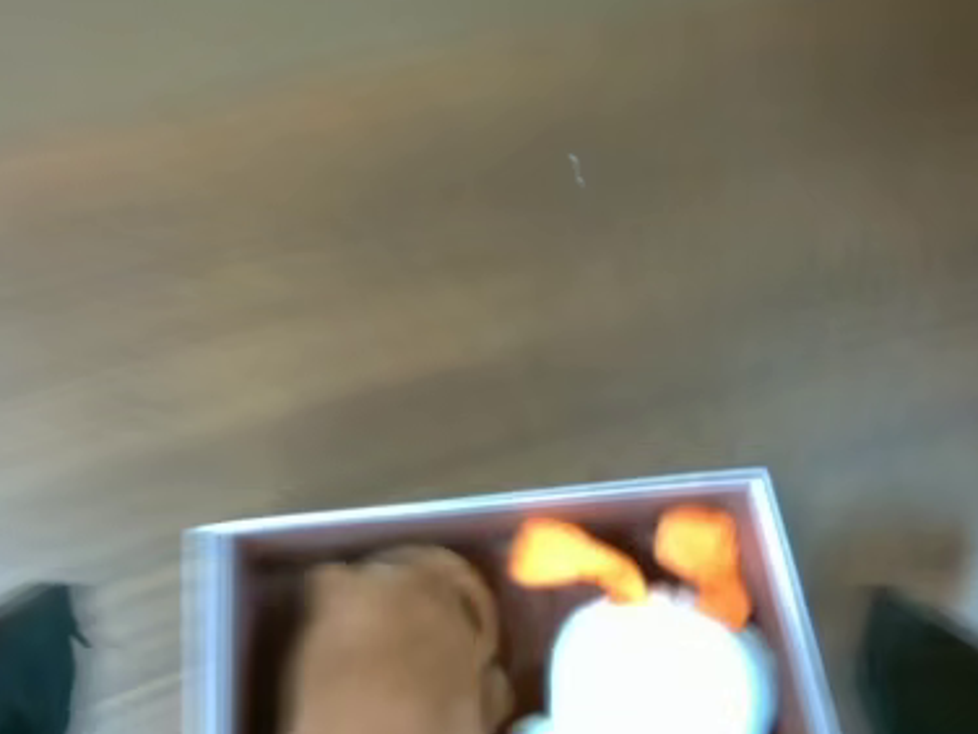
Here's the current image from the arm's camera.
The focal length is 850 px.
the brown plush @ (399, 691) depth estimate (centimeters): 27.0
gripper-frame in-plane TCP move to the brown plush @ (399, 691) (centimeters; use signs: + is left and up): [2.3, -15.1]
